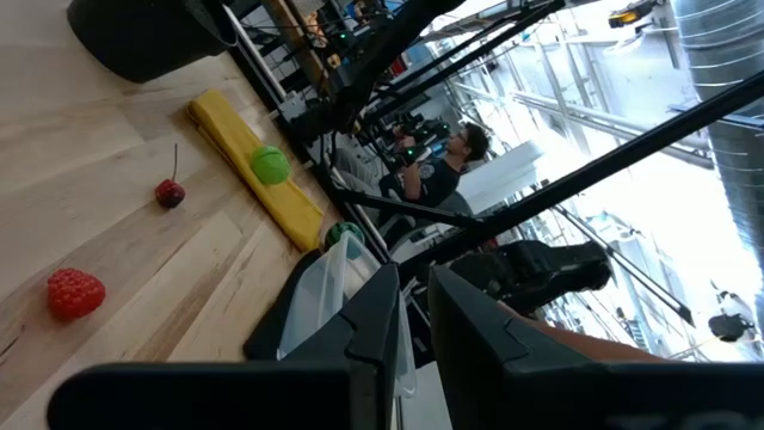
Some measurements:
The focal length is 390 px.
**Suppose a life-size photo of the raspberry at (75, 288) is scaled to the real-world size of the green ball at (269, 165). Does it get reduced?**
no

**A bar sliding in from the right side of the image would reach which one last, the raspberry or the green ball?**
the raspberry

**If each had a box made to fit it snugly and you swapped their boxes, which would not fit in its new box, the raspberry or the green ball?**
the green ball

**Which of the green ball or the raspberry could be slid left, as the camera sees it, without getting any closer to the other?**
the raspberry

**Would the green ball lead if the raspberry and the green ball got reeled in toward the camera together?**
no

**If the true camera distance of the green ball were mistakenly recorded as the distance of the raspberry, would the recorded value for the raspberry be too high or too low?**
too high

